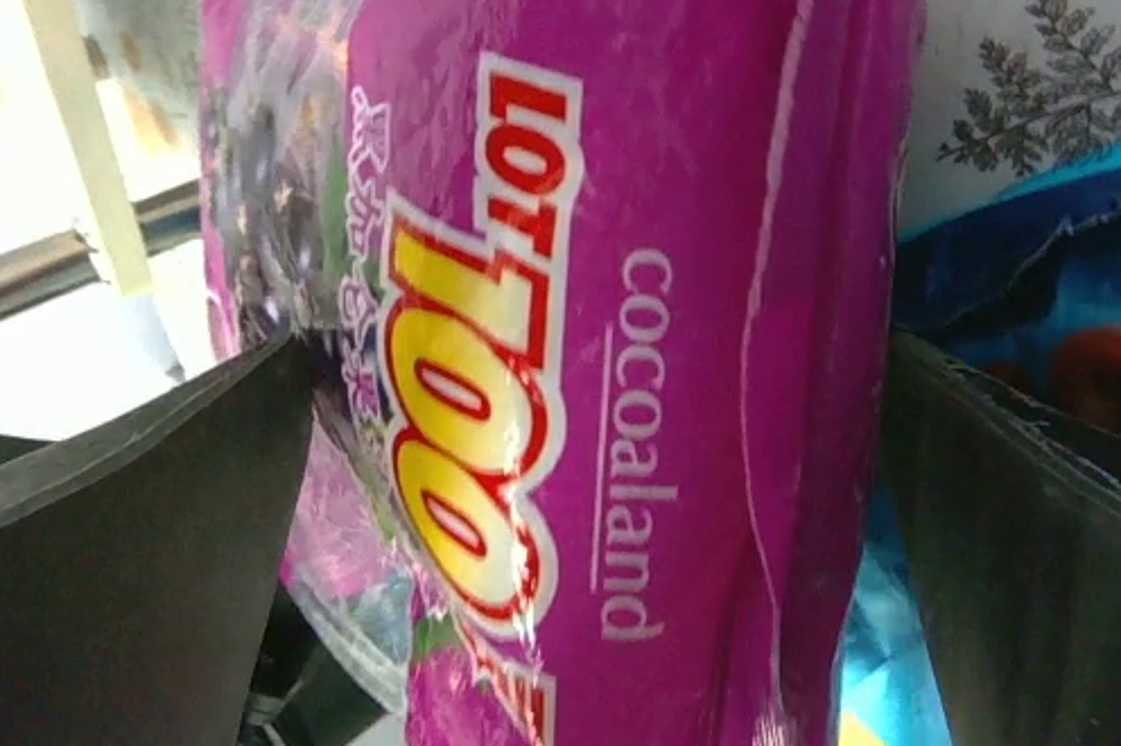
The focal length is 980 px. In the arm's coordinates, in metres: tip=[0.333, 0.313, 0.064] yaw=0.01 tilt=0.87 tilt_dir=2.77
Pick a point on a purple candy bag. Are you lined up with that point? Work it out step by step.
Purple candy bag: at (561, 44)
Spot straight below the gripper: (589, 355)
Offset right in the image ≈ 0.016 m (measured parallel to the ground, though from here the point appears left of the landing spot)
Offset up in the image ≈ 0.060 m
Image right, in the arm's axes = (cos(yaw), sin(yaw)) = (cos(0.01), sin(0.01)) = (1.000, 0.010)
Image up, in the arm's axes = (-sin(yaw), cos(yaw)) = (-0.010, 1.000)
Move = offset right · image right + offset up · image up = 0.016 · (1.000, 0.010) + 0.060 · (-0.010, 1.000) = (0.015, 0.060) m
Target = tip + move = (0.333, 0.313) + (0.015, 0.060) = (0.348, 0.373) m
Distance to move = √(0.015² + 0.060²) = 0.062 m
Lined up (within 0.02 m)? 0.062 ≥ 0.02, so no
